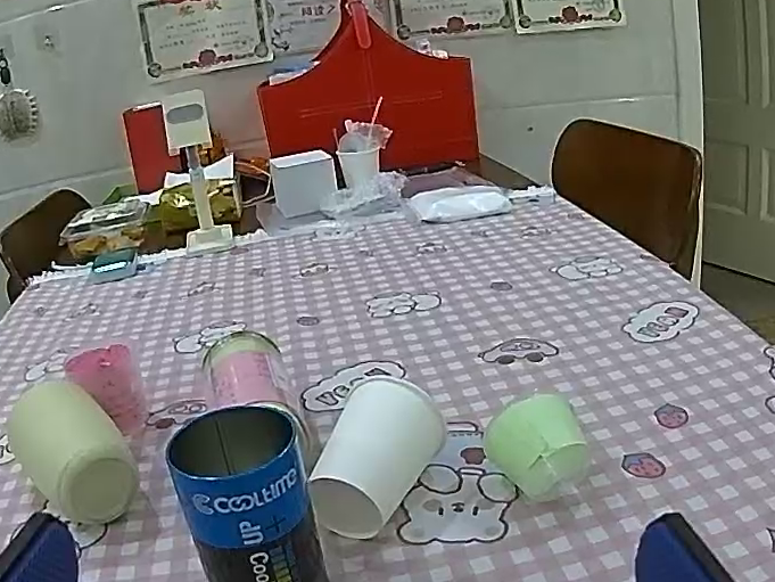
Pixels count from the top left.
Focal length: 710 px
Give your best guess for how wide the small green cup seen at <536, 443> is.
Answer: Around 2.2 inches
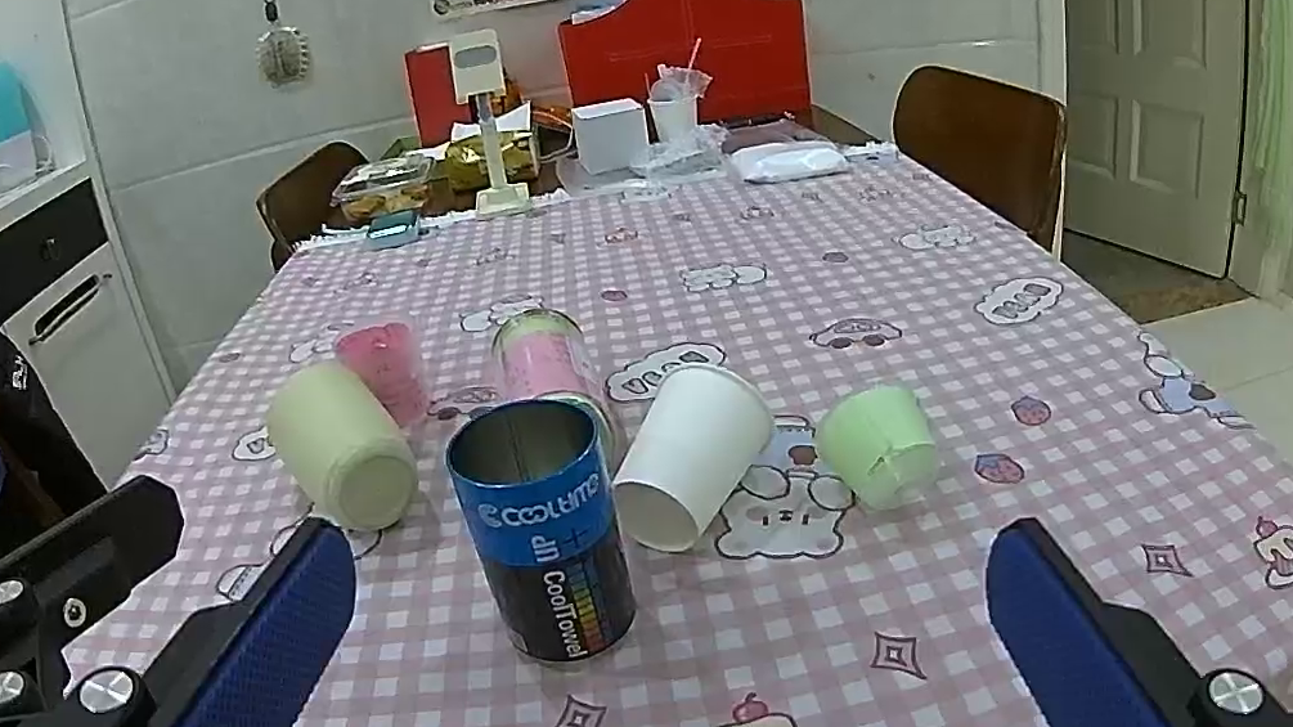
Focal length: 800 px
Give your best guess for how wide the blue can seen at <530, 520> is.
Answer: Around 2.4 inches
